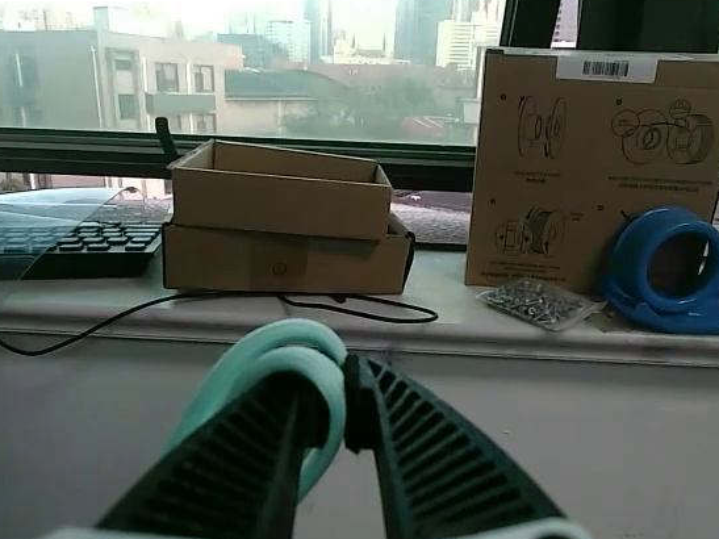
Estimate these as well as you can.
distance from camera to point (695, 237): 461 mm
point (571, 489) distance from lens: 473 mm
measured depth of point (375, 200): 454 mm
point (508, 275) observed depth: 488 mm
